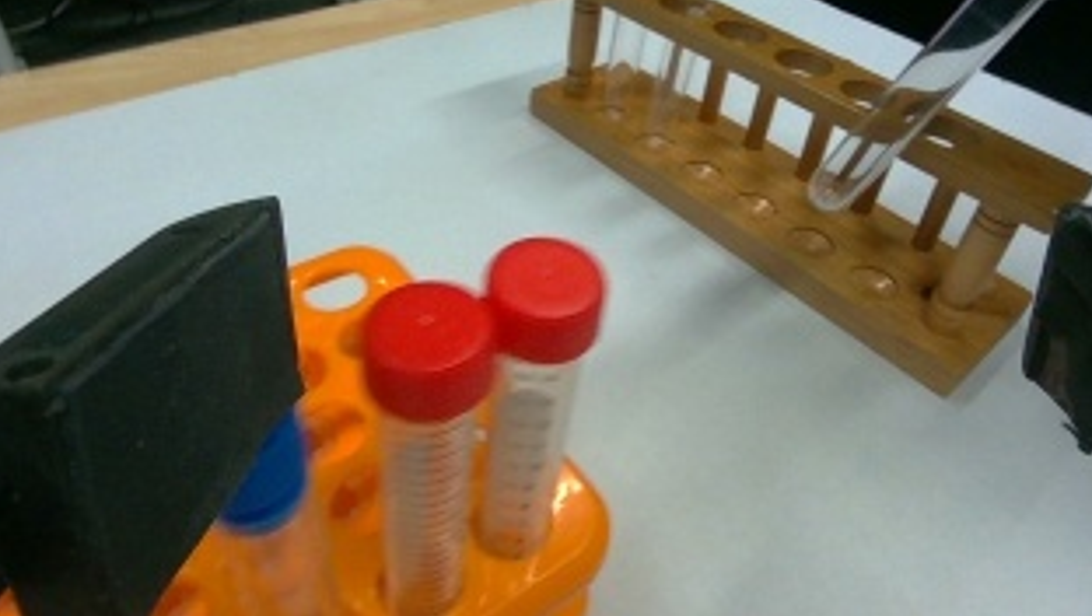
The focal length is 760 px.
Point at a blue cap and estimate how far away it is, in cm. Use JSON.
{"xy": [271, 491], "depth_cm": 9.9}
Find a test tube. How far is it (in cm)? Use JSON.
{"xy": [544, 278], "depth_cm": 12.7}
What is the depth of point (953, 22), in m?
0.179
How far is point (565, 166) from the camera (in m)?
0.369
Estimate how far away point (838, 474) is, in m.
0.245
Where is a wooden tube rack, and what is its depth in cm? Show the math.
Position in the image: (915, 292)
Endpoints: (734, 250), (827, 53)
Span in pixels = sqrt((827 - 734)^2 + (250 - 53)^2) = 218 px
True span: about 8.9 cm
Depth = focal length * true span / span in pixels = 760 * 8.9 / 218 = 31.0 cm
